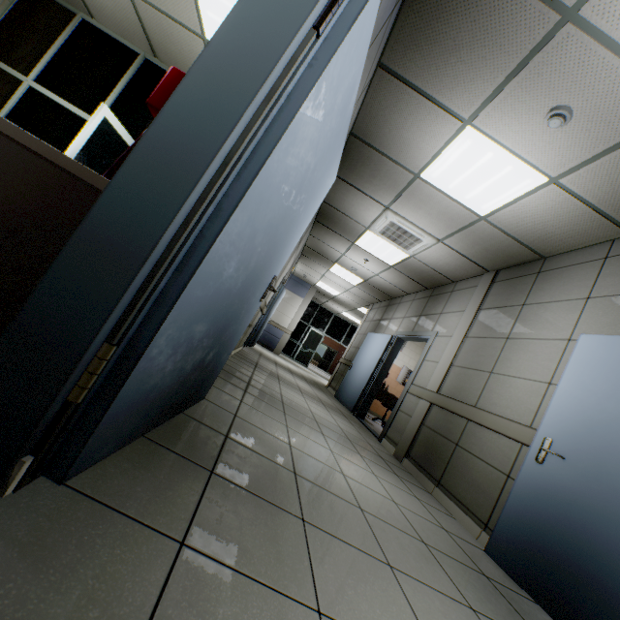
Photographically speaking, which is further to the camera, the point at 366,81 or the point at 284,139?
the point at 366,81

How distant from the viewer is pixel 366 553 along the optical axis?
1528 mm

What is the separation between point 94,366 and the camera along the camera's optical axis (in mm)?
862

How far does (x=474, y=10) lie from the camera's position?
83.6 inches

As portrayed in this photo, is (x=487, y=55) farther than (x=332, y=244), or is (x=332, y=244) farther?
(x=332, y=244)

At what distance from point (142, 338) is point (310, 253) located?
8.46 metres

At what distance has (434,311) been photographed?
20.2ft

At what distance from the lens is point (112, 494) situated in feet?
3.30

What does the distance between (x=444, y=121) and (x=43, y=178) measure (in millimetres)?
3250

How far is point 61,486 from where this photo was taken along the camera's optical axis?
0.93 m

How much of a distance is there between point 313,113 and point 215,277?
739mm

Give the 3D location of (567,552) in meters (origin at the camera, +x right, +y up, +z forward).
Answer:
(1.70, -1.60, 2.05)

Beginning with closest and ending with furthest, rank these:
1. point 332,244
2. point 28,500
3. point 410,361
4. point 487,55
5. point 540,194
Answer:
point 28,500 < point 487,55 < point 540,194 < point 332,244 < point 410,361

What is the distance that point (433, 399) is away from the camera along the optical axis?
4527mm

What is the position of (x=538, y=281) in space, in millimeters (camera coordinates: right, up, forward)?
(2898, 363, 3938)

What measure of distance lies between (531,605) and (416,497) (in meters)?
1.13

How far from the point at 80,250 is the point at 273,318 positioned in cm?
1228

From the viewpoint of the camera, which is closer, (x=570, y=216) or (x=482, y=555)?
(x=482, y=555)

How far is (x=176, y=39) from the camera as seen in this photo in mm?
3902

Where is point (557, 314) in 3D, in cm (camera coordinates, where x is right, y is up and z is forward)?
(271, -5, 339)

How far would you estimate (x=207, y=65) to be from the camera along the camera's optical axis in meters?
0.92

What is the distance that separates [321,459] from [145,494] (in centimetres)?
174

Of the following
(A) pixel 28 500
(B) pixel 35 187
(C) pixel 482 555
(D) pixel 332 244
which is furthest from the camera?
(D) pixel 332 244
